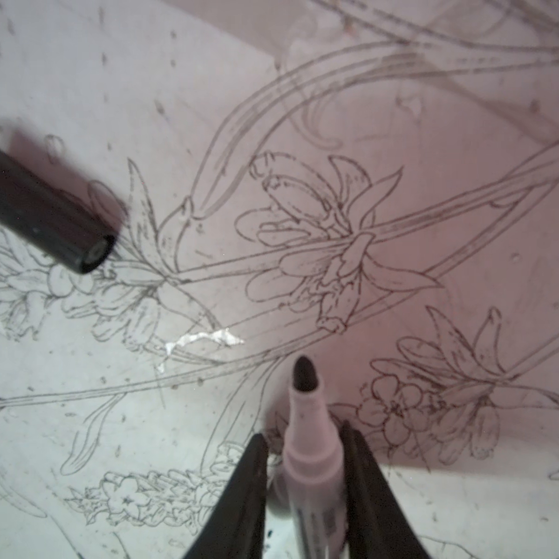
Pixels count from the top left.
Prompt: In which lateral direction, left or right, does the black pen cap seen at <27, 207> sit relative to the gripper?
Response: left

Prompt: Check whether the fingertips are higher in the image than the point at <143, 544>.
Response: yes

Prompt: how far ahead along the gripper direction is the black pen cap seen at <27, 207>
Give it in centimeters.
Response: 1.1 cm

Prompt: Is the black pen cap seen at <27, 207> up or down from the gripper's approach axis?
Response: up

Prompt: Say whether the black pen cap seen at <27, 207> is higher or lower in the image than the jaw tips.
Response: higher

